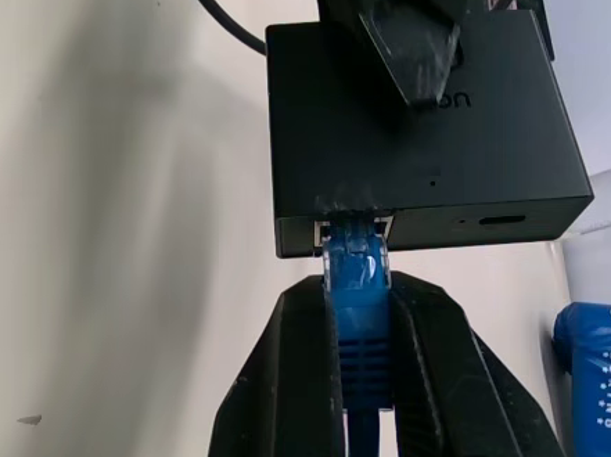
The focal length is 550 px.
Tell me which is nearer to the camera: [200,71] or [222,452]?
[222,452]

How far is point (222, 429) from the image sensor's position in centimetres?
6.6

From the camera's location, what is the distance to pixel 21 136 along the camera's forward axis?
16.1cm

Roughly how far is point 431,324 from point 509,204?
0.035m

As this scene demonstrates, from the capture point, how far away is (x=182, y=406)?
0.566 feet

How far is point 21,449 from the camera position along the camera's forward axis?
12.6 cm

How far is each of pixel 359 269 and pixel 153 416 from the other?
9.9cm

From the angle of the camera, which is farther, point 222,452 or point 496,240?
point 496,240

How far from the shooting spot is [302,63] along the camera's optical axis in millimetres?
113

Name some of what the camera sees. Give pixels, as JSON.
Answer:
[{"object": "blue Ethernet cable", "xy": [360, 284]}]

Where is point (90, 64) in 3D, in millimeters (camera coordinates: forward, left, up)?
(196, 77, 59)

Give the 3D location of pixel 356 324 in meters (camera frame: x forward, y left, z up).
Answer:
(0.089, -0.008, -0.016)

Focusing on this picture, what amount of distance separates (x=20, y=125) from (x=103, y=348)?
0.233 feet

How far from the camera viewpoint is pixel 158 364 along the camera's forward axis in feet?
0.564

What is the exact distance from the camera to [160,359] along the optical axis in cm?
17.3

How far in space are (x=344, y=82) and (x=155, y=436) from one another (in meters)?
0.116

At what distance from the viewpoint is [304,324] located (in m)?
0.077

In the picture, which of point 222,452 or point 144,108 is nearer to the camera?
point 222,452
